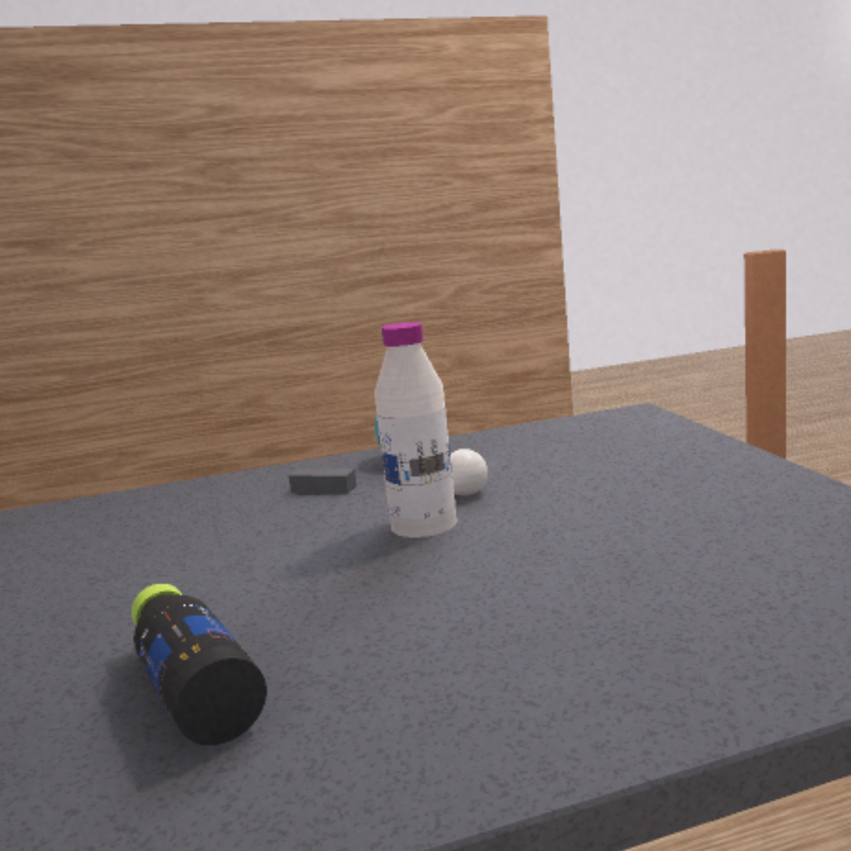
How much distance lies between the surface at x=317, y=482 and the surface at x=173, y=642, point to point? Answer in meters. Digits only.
0.333
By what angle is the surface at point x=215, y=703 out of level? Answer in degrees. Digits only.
90
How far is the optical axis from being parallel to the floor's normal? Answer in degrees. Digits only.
75
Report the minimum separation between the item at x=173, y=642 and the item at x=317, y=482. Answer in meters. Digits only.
0.243
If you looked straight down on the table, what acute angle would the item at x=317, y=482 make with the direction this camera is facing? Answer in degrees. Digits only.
69
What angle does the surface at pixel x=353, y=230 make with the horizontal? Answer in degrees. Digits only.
90
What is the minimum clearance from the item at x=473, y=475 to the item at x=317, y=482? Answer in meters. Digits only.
0.091
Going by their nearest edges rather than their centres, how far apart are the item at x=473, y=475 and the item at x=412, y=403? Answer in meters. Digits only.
0.023
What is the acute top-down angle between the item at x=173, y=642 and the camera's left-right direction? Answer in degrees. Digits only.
60
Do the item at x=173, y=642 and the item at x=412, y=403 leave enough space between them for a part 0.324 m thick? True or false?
False
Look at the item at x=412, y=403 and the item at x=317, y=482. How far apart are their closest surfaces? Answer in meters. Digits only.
0.090
